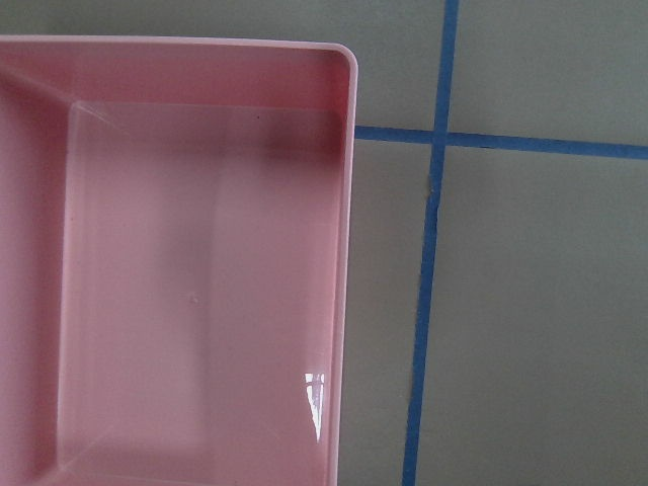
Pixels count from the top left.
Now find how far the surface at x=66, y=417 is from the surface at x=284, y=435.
approximately 7.1 inches
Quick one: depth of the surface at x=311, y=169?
approximately 14.4 inches
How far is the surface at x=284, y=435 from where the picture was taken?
approximately 14.6 inches
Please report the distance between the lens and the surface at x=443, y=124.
approximately 14.3 inches
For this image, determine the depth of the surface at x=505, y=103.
approximately 14.1 inches
